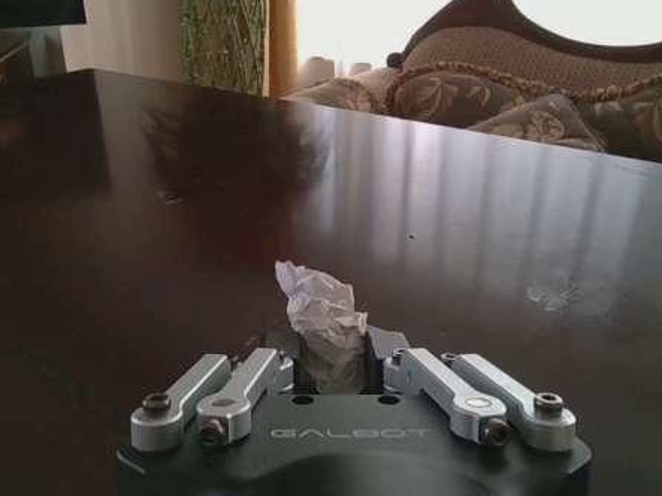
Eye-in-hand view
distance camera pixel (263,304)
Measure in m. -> 0.252 m.
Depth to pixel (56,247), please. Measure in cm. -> 29.0 cm.
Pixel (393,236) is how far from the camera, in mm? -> 309 mm.
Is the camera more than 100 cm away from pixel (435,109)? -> Yes.
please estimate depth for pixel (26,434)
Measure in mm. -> 182 mm.
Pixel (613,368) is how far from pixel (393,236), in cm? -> 12.4 cm.
